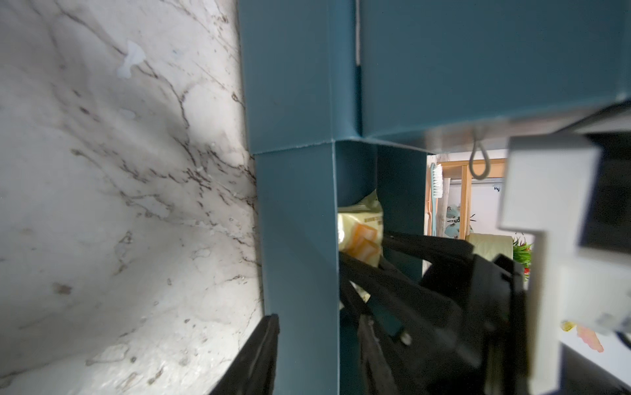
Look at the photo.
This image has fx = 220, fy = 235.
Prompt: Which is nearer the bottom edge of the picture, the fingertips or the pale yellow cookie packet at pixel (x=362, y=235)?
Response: The fingertips

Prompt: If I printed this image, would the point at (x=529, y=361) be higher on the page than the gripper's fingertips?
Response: No

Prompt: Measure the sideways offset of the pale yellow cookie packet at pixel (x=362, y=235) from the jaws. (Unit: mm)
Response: Right: 31 mm

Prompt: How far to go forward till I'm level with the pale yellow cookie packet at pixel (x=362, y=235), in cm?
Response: ~6.7 cm

